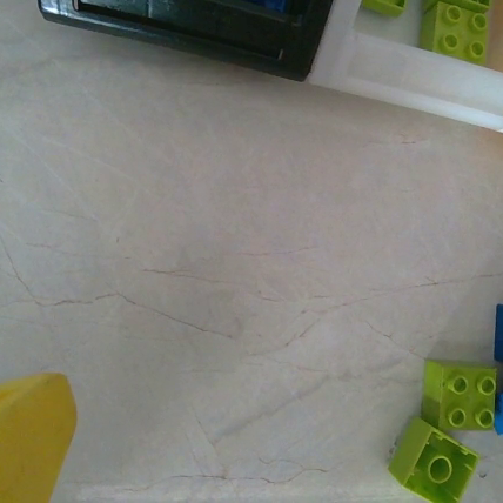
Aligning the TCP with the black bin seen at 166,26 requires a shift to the left.
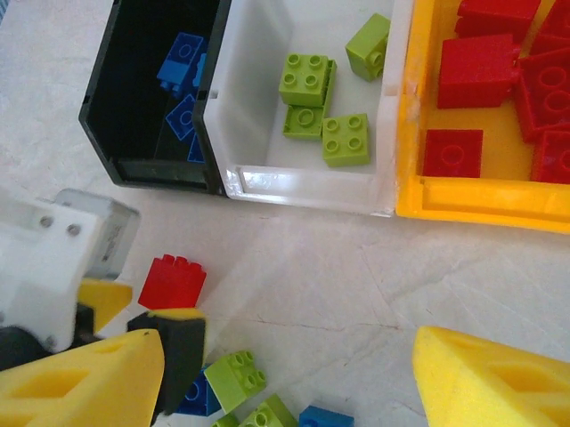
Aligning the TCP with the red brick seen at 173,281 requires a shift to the left.
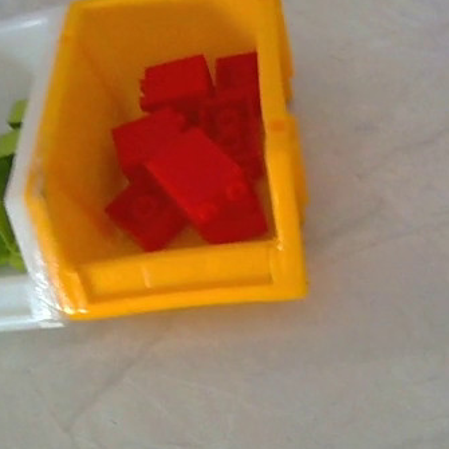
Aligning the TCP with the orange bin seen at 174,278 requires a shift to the left.
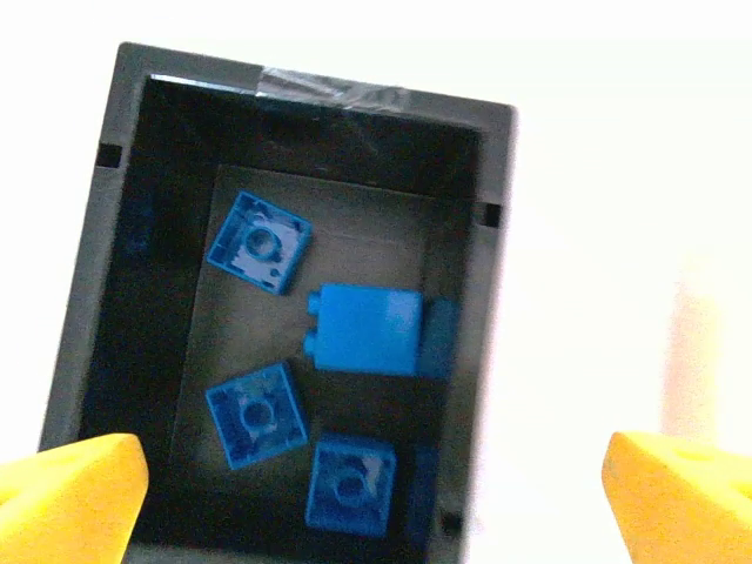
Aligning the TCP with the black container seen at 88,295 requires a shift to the left.
